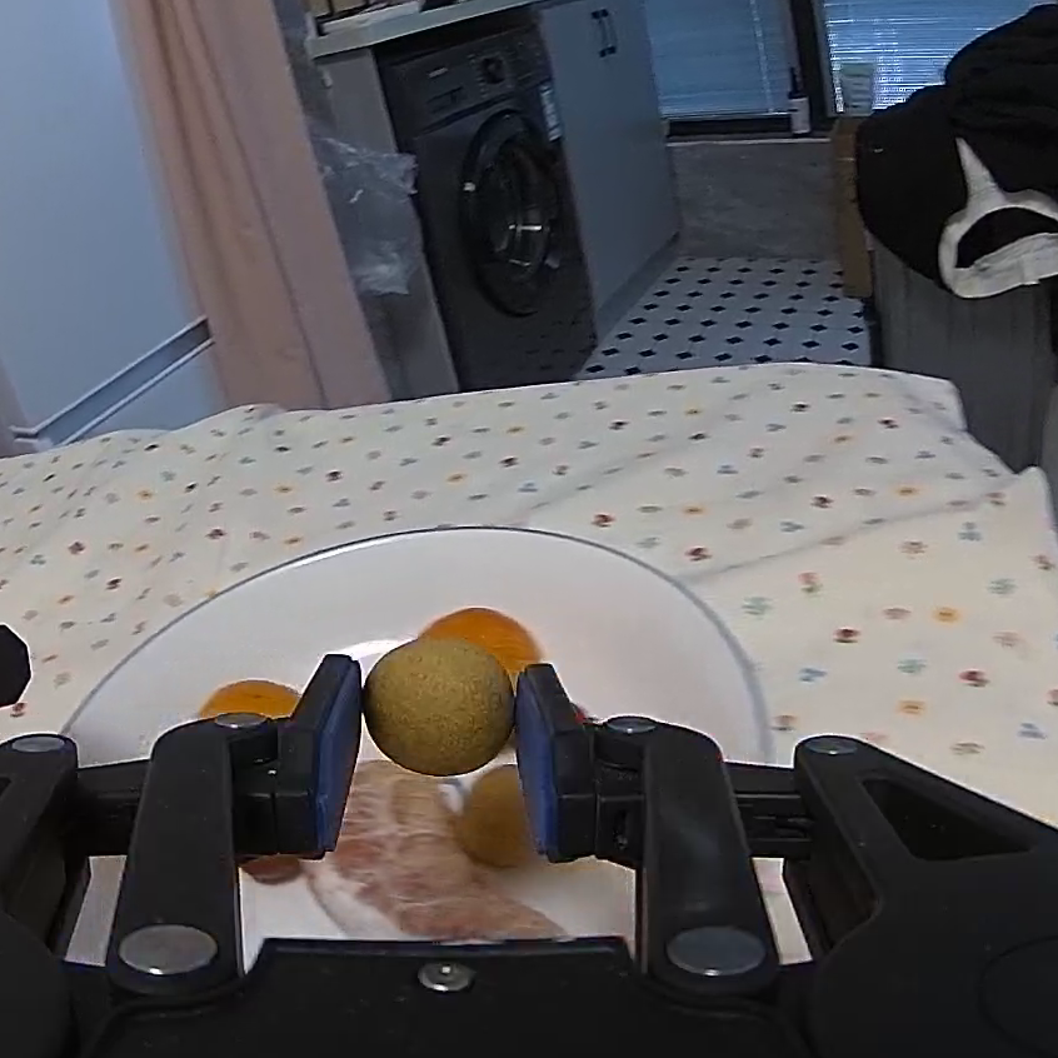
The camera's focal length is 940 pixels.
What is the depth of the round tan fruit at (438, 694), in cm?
14.2
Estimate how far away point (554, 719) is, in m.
0.111
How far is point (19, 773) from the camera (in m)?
0.083
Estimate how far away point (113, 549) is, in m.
0.443
